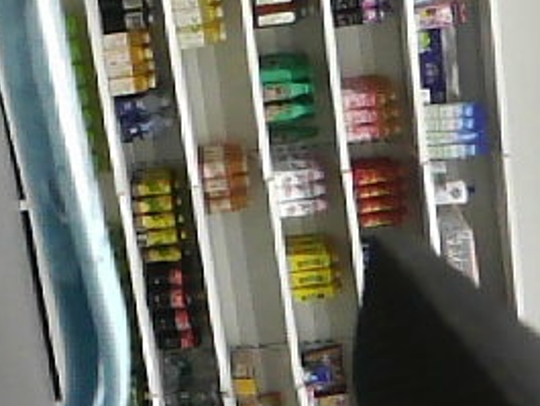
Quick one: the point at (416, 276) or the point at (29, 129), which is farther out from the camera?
Of the pair the point at (29, 129) and the point at (416, 276), the one farther out is the point at (29, 129).
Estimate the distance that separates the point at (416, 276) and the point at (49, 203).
The point at (416, 276) and the point at (49, 203) sit about 12.2 cm from each other.
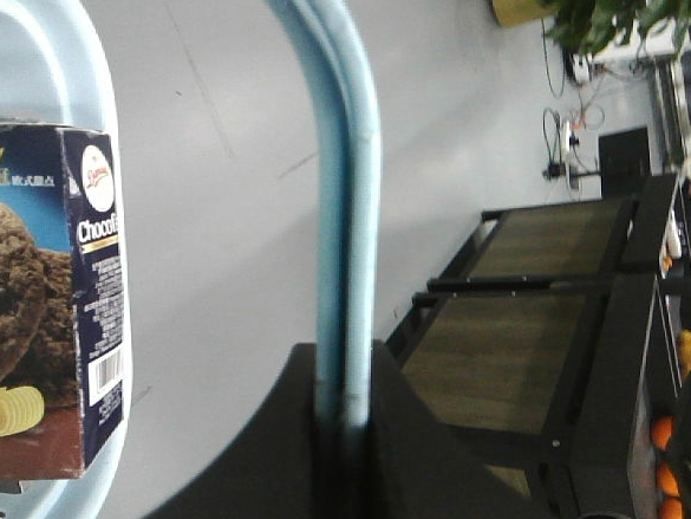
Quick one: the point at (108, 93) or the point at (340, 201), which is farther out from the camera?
Of the pair the point at (340, 201) and the point at (108, 93), the one farther out is the point at (108, 93).
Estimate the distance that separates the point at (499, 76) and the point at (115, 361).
The point at (499, 76) and the point at (115, 361) sit about 296.1 cm from each other.
